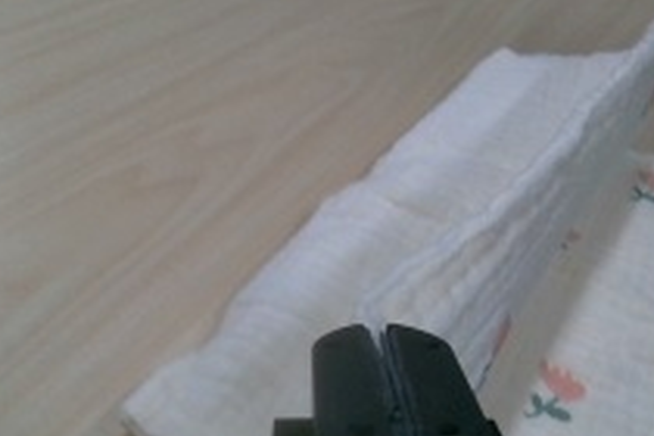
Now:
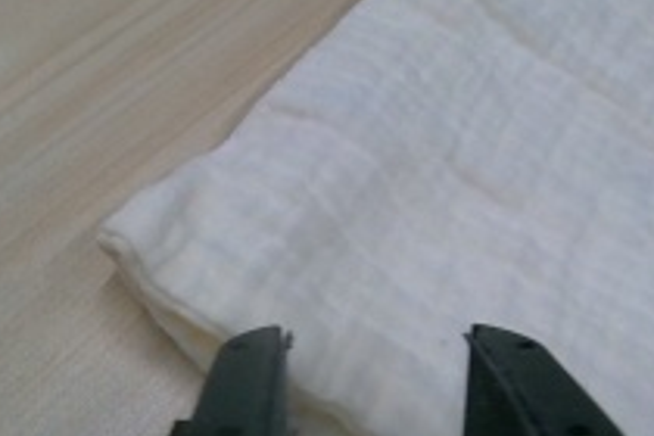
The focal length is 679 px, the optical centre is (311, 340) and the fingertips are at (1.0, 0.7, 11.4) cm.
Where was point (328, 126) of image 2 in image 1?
[283, 314]
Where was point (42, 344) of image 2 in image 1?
out of view
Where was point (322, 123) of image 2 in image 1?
[279, 313]
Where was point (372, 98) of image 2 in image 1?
[309, 285]
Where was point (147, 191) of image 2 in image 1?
[160, 374]
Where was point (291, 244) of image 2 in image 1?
[240, 389]
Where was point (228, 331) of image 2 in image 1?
out of view
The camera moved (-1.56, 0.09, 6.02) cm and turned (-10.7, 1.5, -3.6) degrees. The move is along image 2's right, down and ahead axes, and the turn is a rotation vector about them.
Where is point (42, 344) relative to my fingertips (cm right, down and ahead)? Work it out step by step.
Match in image 1: out of view, so can't triangulate
Depth by eye ≈ 12.7 cm
Right of the camera = (x - centre x) * depth / focal length = (42 - 311) * 12.7 / 679 = -5.0 cm
Down from the camera = (y - centre y) * depth / focal length = (344 - 340) * 12.7 / 679 = 0.1 cm
Offset = (right, down, depth) - fingertips = (-5.0, 0.1, 12.7) - (1.0, 0.7, 11.4) = (-6.0, -0.6, 1.3) cm
If I closed now, would that point be between the fingertips? no
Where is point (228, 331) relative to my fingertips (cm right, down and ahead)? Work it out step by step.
Match in image 1: out of view, so can't triangulate
Depth by eye ≈ 12.6 cm
Right of the camera = (x - centre x) * depth / focal length = (228 - 311) * 12.6 / 679 = -1.5 cm
Down from the camera = (y - centre y) * depth / focal length = (331 - 340) * 12.6 / 679 = -0.2 cm
Offset = (right, down, depth) - fingertips = (-1.5, -0.2, 12.6) - (1.0, 0.7, 11.4) = (-2.5, -0.9, 1.2) cm
If I closed now, would that point be between the fingertips? maybe
